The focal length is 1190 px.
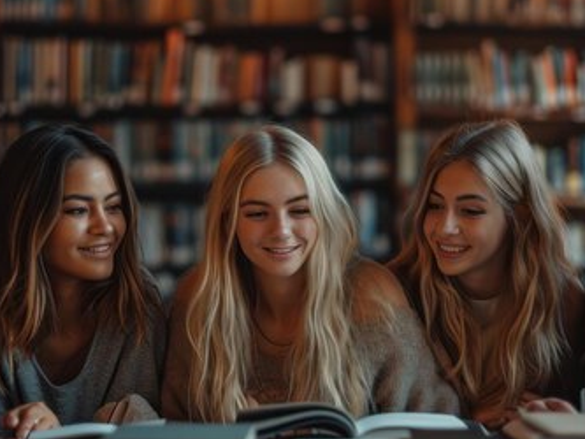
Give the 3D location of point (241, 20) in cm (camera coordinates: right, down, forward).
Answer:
(-23, -91, 538)

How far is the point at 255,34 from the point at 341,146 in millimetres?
665

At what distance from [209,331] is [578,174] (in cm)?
340

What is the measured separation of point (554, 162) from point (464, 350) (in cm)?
314

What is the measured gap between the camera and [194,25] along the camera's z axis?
17.4 ft

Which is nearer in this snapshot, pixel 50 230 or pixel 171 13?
pixel 50 230

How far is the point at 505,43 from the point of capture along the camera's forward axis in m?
5.59

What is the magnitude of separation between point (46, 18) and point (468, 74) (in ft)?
6.25

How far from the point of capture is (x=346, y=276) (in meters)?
2.49

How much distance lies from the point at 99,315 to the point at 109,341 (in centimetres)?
10

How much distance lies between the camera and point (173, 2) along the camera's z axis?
211 inches

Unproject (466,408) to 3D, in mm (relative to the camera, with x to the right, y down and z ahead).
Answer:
(356, 386, 2433)

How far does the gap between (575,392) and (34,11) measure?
3557mm

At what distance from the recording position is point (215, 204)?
8.11ft

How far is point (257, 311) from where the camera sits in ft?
8.27

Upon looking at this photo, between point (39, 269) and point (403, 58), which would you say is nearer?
point (39, 269)

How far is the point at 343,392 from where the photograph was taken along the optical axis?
7.66ft

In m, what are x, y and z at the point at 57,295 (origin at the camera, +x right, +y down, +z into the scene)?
(-0.51, 0.16, 2.55)

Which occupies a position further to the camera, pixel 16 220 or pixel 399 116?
pixel 399 116

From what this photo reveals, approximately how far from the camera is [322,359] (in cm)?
232

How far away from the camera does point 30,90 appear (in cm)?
524
